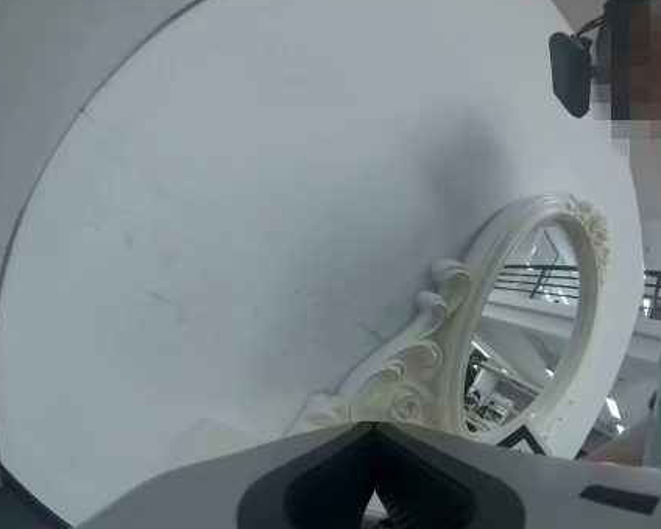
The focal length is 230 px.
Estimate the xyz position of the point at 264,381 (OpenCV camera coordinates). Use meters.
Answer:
(-0.104, 0.168, 0.324)

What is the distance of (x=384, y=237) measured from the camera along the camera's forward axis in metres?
0.353

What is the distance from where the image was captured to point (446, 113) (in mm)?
373

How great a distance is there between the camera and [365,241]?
0.350 meters

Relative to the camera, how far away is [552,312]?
42.3 cm

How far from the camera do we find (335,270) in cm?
34.3

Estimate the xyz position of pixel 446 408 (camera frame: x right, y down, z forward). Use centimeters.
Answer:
(19.0, 24.1, 31.6)

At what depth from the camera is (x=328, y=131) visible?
34.8 cm

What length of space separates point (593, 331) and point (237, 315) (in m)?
0.854

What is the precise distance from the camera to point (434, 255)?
36.3 cm

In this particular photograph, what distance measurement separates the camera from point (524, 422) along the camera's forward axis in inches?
15.02

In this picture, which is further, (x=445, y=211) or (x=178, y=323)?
(x=445, y=211)

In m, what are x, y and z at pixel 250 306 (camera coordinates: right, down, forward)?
(-0.113, 0.056, 0.327)

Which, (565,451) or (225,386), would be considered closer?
(225,386)

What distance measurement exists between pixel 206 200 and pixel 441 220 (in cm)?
35.8

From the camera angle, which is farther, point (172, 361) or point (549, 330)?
point (549, 330)

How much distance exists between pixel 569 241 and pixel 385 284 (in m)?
0.532

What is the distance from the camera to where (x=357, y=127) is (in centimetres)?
35.3

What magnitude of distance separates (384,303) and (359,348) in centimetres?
8.1

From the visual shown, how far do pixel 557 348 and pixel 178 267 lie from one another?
2.809ft

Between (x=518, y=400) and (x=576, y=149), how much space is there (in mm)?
731
